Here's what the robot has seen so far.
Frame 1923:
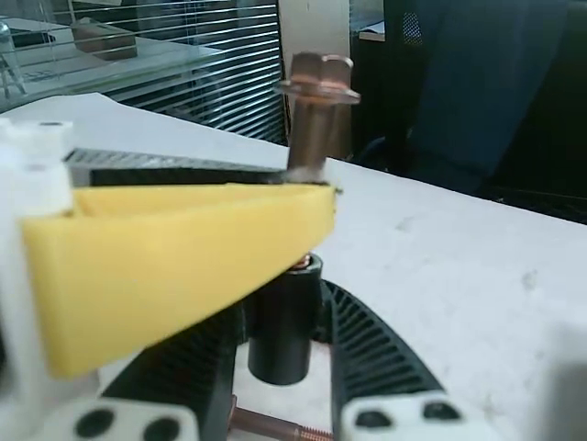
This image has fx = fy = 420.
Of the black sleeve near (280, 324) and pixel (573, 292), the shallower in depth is the black sleeve near (280, 324).
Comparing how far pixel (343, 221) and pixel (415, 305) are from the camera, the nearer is pixel (415, 305).
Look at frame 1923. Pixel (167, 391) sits 8 cm from the camera.
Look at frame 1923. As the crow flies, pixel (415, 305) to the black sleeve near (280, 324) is 20 cm.
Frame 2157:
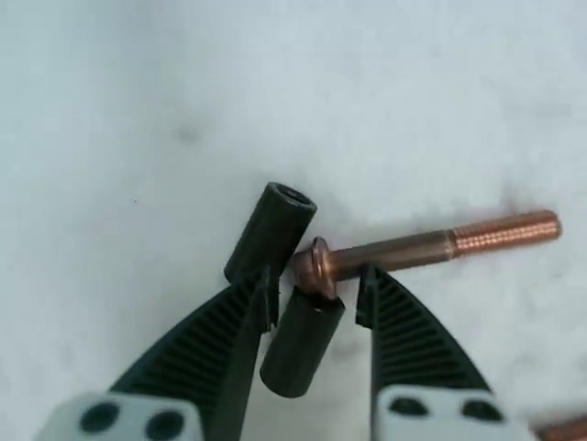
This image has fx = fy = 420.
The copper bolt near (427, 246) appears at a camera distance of 13 cm.
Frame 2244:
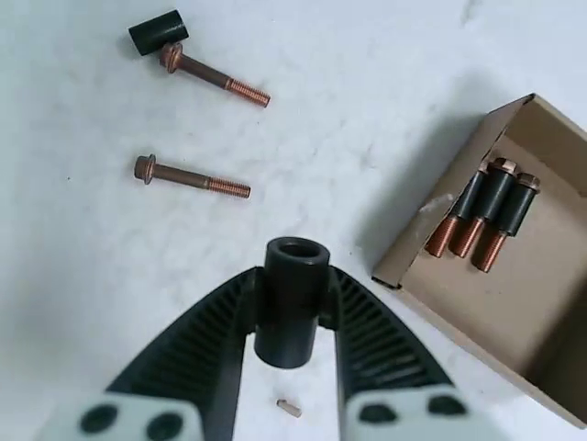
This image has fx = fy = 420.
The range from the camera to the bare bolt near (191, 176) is 27 cm.
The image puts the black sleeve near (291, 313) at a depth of 12 cm.
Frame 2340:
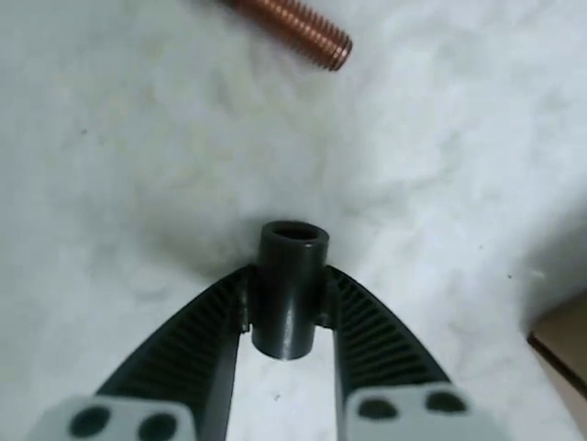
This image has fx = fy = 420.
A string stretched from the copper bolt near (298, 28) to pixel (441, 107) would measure 5 cm.
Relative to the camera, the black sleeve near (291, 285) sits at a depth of 11 cm.
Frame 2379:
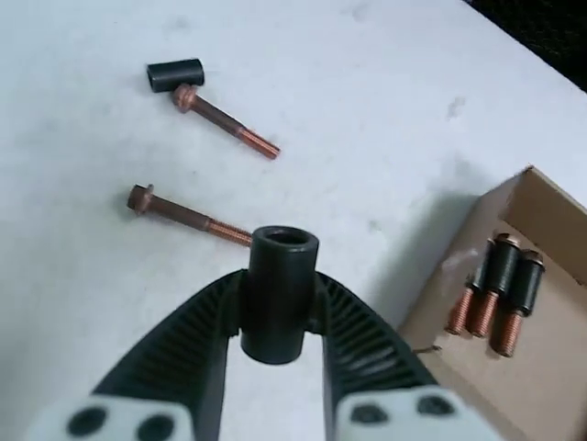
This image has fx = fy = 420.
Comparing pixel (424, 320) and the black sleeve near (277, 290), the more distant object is pixel (424, 320).
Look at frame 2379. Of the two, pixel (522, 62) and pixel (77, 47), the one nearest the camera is pixel (77, 47).
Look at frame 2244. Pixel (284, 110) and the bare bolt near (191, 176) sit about 8 cm from each other.
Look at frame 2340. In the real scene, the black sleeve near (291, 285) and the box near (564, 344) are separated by 9 cm, point to point.
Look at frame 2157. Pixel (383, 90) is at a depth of 13 cm.
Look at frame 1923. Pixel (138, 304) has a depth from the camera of 7 cm.
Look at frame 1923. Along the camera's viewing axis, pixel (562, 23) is 35 cm out.
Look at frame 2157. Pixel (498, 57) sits 12 cm from the camera.
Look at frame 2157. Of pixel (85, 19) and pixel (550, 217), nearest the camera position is pixel (550, 217).
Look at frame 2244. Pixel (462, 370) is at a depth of 29 cm.
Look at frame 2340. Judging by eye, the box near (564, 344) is 13 cm from the camera.
